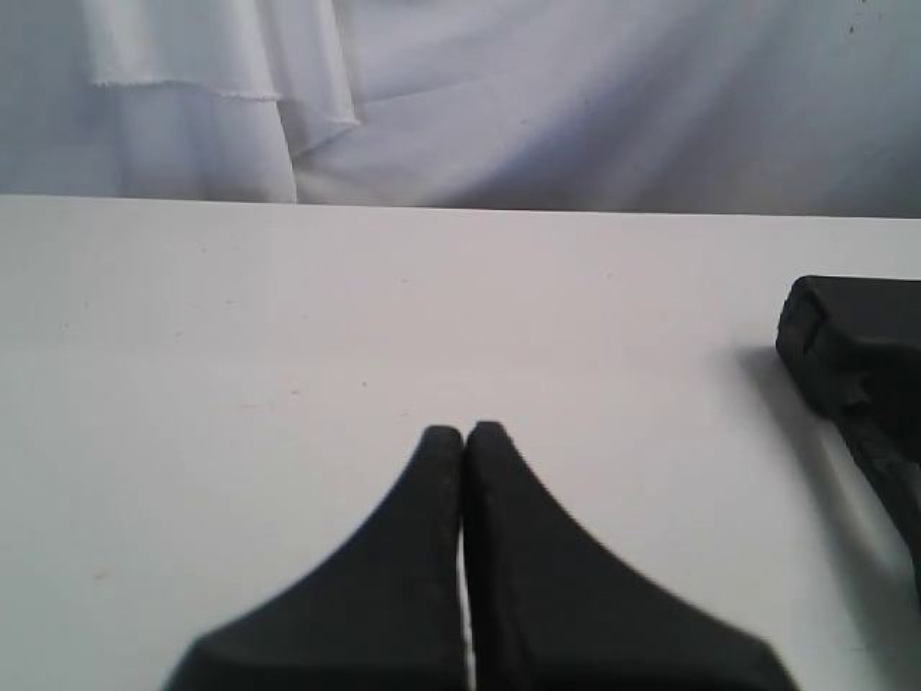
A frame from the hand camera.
the case located at (861, 347) lateral side vs the fingertips: Right.
approach-axis distance from the fingertips to the case located at (861, 347): 0.255 m.
